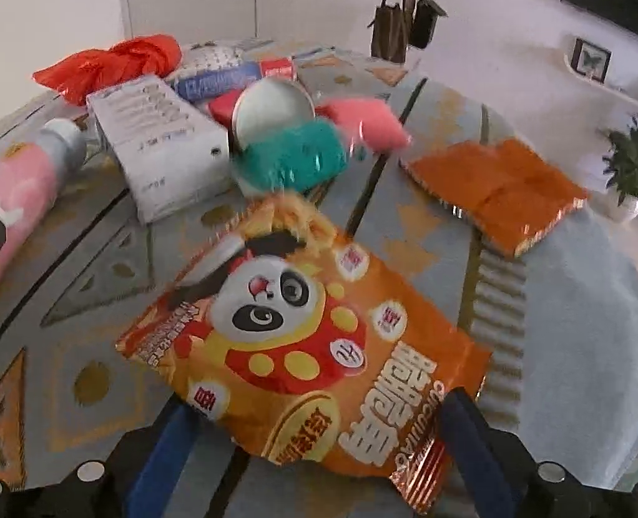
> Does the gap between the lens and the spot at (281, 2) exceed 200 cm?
no
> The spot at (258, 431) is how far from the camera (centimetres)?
Depth: 9.5 cm.
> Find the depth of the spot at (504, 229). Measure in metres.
Its depth is about 0.176 m.
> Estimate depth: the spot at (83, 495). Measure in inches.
2.2 in or so.
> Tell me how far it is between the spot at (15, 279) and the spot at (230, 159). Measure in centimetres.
It comes to 13.1 cm.
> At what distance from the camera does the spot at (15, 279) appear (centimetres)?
15.3 cm.
